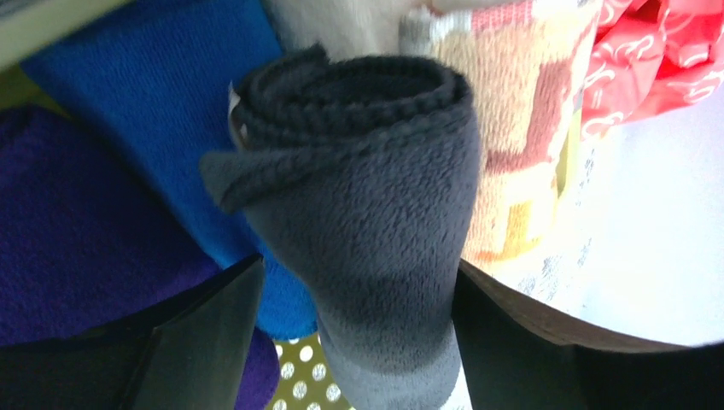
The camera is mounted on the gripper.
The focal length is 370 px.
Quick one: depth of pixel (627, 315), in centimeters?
Roughly 70 centimeters.

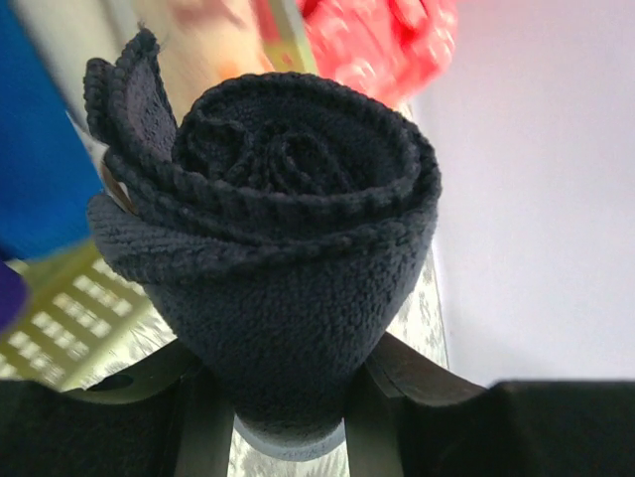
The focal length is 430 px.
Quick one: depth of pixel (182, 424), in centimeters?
Roughly 6 centimeters.

